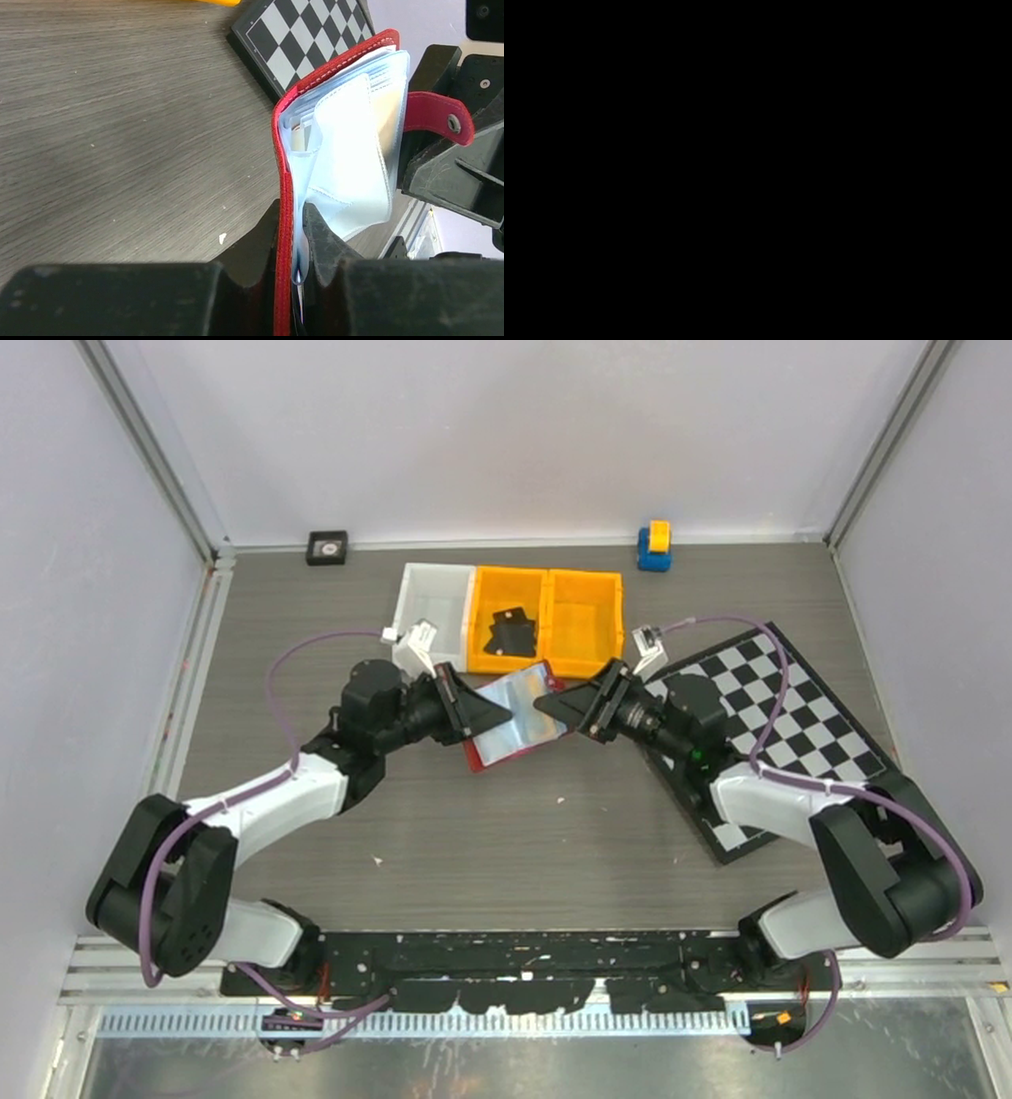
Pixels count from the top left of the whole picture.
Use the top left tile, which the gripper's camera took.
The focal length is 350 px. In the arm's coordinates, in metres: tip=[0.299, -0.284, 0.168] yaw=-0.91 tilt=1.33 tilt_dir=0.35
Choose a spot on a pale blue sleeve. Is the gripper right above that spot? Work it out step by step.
Pale blue sleeve: pixel (351, 164)
Spot straight below the gripper: (119, 230)
Offset right in the picture ≈ 0.009 m
Offset up in the picture ≈ 0.017 m
Picture right, in the arm's axes = (cos(yaw), sin(yaw)) = (cos(-0.91), sin(-0.91)) = (0.614, -0.790)
Picture up, in the arm's axes = (-sin(yaw), cos(yaw)) = (0.790, 0.614)
Move = offset right × picture right + offset up × picture up = 0.009 × (0.614, -0.790) + 0.017 × (0.790, 0.614) = (0.019, 0.003) m
Target = tip + move = (0.299, -0.284) + (0.019, 0.003) = (0.318, -0.281) m
Distance to move = √(0.019² + 0.003²) = 0.019 m
Lined up (within 0.02 m)? 0.019 < 0.02, so yes
